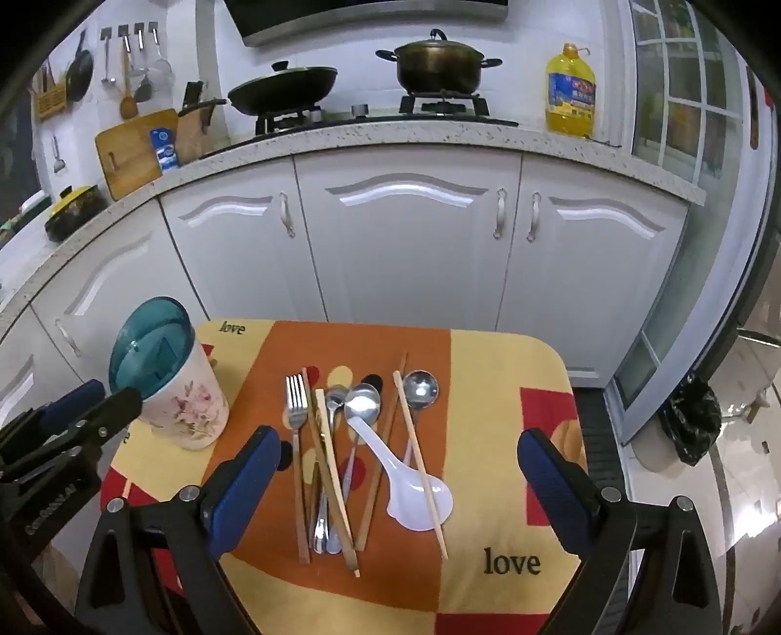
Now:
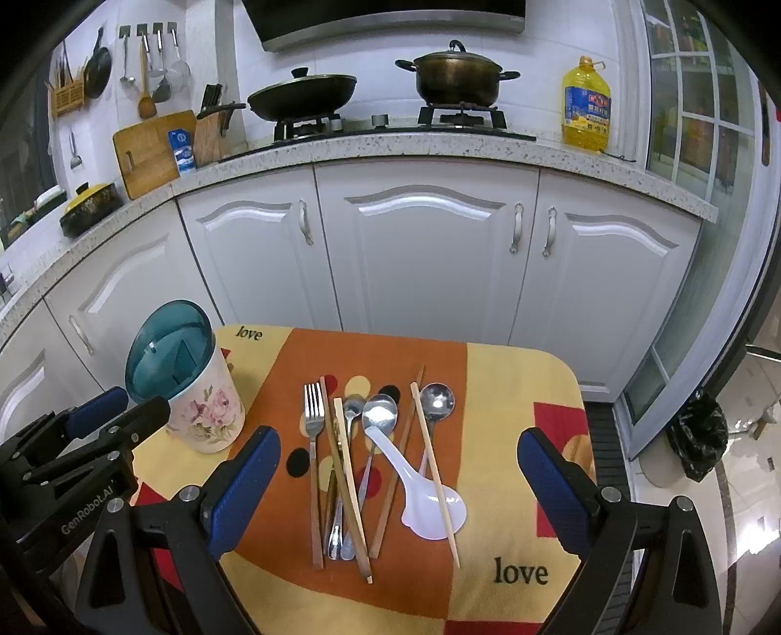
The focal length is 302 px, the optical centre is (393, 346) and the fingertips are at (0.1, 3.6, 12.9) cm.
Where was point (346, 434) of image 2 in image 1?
[329, 425]
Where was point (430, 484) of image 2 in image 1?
[415, 474]
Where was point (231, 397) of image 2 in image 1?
[212, 392]
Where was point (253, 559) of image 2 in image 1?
[240, 554]
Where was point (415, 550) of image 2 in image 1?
[401, 542]
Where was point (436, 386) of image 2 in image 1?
[418, 374]
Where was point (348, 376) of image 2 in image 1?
[330, 366]
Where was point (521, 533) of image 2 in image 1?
[510, 521]
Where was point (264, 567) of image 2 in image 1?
[250, 562]
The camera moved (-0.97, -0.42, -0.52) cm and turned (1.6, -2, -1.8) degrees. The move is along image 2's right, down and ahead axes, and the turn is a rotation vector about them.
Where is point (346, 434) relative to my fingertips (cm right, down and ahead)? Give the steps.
Same point in image 1: (329, 425)
Lens distortion: small
Corrected for the turn = (329, 425) rotated by (-1.6, 2, 1.8) degrees = (337, 432)
Disparity in x = 337 - 346 = -9 px, too small to triangulate
Estimated depth ≈ 31.1 cm
Right of the camera ≈ -5.0 cm
Down from the camera ≈ 9.4 cm
From the fingertips = (right, down, depth) - fingertips = (-5.0, 9.4, 31.1) - (0.1, 3.6, 12.9) = (-5.1, 5.8, 18.2) cm
If I closed now, would that point be between the fingertips? no
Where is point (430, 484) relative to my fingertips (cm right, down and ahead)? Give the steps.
Same point in image 1: (415, 474)
Lens distortion: small
Corrected for the turn = (415, 474) rotated by (-1.6, 2, 1.8) degrees = (422, 485)
Disparity in x = 422 - 430 = -8 px, too small to triangulate
Estimated depth ≈ 25.9 cm
Right of the camera ≈ 3.5 cm
Down from the camera ≈ 12.9 cm
From the fingertips = (right, down, depth) - fingertips = (3.5, 12.9, 25.9) - (0.1, 3.6, 12.9) = (3.4, 9.3, 13.0) cm
If I closed now, would that point be between the fingertips? no
